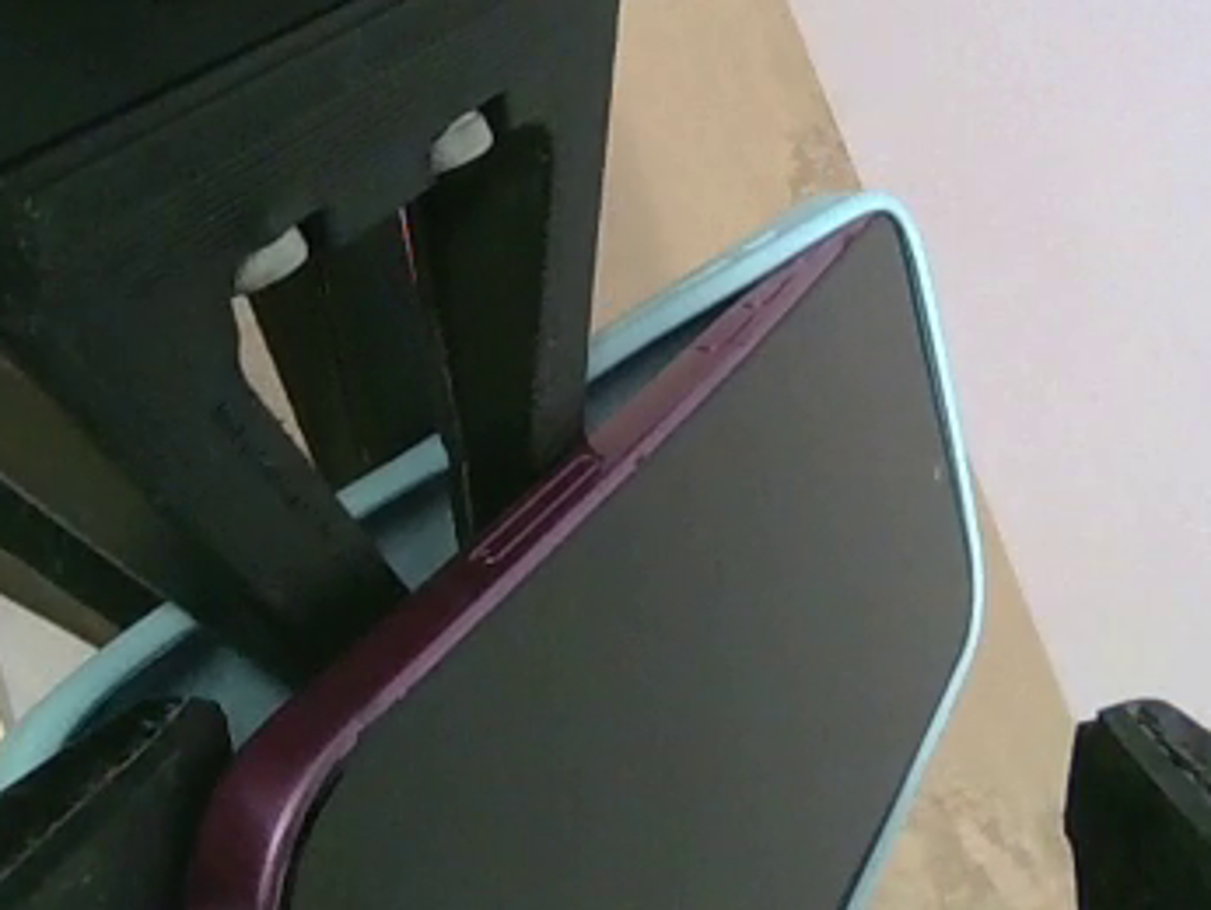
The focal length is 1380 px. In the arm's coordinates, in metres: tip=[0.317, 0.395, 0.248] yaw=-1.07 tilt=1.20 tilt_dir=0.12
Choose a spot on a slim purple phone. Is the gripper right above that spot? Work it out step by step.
Slim purple phone: pixel (526, 869)
Where the gripper would land: (523, 812)
Offset right in the image ≈ 0.003 m
Offset up in the image ≈ -0.004 m
Image right, in the arm's axes = (cos(yaw), sin(yaw)) = (cos(-1.07), sin(-1.07)) = (0.480, -0.877)
Image up, in the arm's axes = (-sin(yaw), cos(yaw)) = (0.877, 0.480)
Move = offset right * image right + offset up * image up = 0.003 * (0.480, -0.877) + (-0.004) * (0.877, 0.480) = (-0.002, -0.005) m
New position = tip + move = (0.317, 0.395) + (-0.002, -0.005) = (0.315, 0.390) m
Distance to move = sqrt((-0.002)^2 + (-0.005)^2) = 0.005 m
Lined up (within 0.02 m)? 0.005 < 0.02, so yes
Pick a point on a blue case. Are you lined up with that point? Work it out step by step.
Blue case: pixel (162, 659)
Where the gripper would land: (523, 812)
Offset right in the image ≈ -0.024 m
Offset up in the image ≈ 0.010 m
Image right, in the arm's axes = (cos(yaw), sin(yaw)) = (cos(-1.07), sin(-1.07)) = (0.480, -0.877)
Image up, in the arm's axes = (-sin(yaw), cos(yaw)) = (0.877, 0.480)
Move = offset right * image right + offset up * image up = -0.024 * (0.480, -0.877) + 0.010 * (0.877, 0.480) = (-0.003, 0.026) m
New position = tip + move = (0.317, 0.395) + (-0.003, 0.026) = (0.314, 0.421) m
Distance to move = sqrt((-0.003)^2 + 0.026^2) = 0.026 m
Lined up (within 0.02 m)? 0.026 >= 0.02, so no
